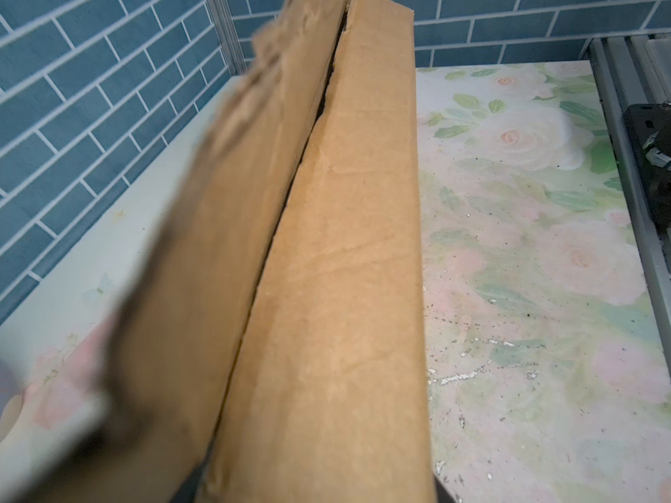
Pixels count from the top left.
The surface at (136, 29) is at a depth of 507 mm.
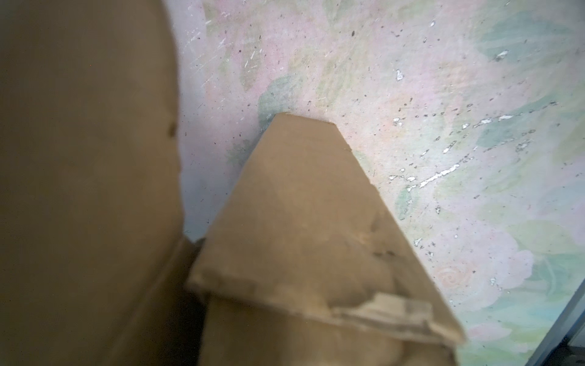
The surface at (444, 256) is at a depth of 216 mm.
